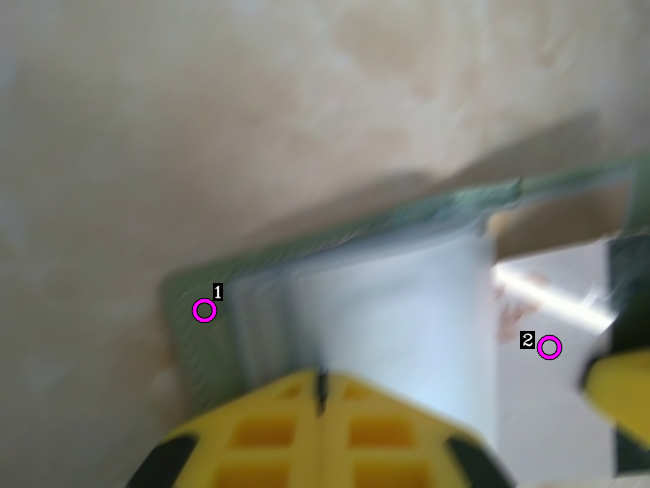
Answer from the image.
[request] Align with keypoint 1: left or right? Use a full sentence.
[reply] Aligning the TCP with keypoint 1 requires a shift to the left.
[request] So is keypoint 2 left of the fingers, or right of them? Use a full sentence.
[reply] Keypoint 2 lies to the gripper's right.
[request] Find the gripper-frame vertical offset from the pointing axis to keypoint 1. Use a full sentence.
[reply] On the wrist cam picture, keypoint 1 is away from where the fingers aim, vertically, by 2.3 cm up.
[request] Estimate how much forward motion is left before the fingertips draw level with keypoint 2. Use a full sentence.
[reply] The axial distance from the jaws to keypoint 2 is 2.2 cm.
